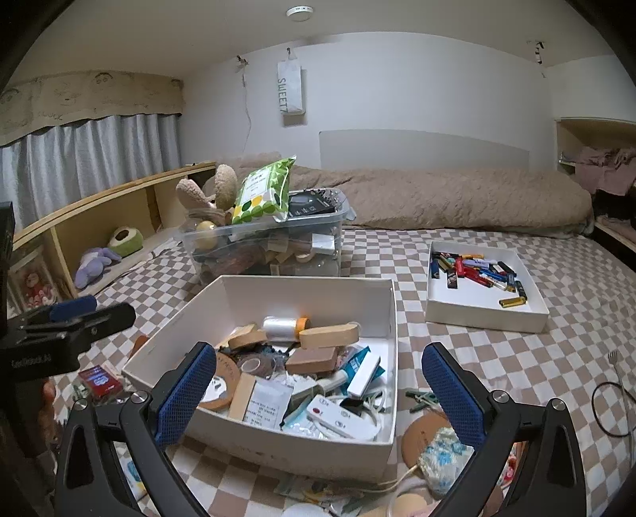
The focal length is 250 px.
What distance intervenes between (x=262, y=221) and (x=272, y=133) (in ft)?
3.116

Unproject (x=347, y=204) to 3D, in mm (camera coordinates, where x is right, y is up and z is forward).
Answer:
(55, 140, 484)

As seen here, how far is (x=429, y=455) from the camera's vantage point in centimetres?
18.5

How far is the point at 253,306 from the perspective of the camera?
438 mm

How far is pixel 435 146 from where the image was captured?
98.6 cm

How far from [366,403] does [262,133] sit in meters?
1.293

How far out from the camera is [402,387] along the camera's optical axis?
1.011ft

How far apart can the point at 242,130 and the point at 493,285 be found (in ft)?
4.386

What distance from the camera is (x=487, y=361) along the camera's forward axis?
31.5cm

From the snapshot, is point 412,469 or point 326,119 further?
point 326,119

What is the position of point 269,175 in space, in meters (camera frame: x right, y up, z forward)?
(-0.100, 0.193, 0.449)

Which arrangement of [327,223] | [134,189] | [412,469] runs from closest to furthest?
[412,469], [327,223], [134,189]

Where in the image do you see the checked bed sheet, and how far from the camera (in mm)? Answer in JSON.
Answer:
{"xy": [497, 358], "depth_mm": 314}

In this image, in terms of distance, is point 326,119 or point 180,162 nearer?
point 326,119

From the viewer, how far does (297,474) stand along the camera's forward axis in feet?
0.662

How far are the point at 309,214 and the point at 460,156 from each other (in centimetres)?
99.7

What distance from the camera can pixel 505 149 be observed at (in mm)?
886

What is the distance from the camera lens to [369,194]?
92.9cm
